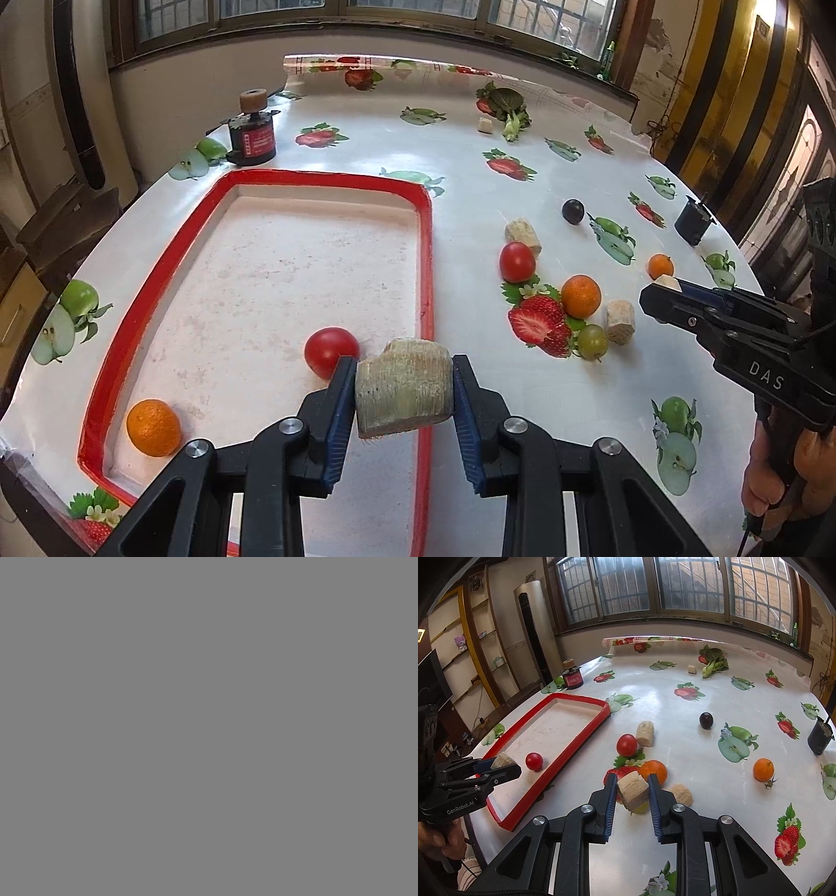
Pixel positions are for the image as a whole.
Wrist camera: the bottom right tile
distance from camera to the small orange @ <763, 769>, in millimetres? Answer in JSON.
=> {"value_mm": 165}
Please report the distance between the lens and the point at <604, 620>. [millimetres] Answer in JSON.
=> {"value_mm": 1397}
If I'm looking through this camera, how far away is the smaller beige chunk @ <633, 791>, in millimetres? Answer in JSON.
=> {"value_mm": 106}
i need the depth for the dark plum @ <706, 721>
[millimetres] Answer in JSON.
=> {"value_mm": 255}
